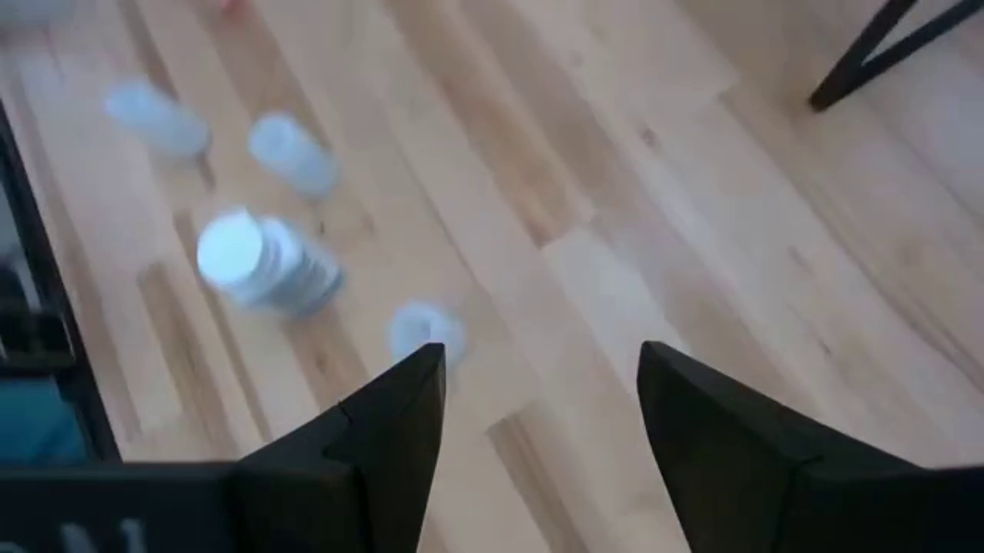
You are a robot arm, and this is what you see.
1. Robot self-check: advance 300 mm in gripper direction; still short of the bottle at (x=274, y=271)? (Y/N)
N
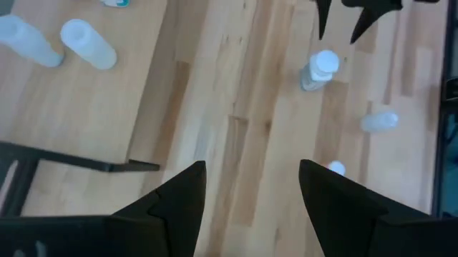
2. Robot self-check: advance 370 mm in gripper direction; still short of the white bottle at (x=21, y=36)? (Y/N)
N
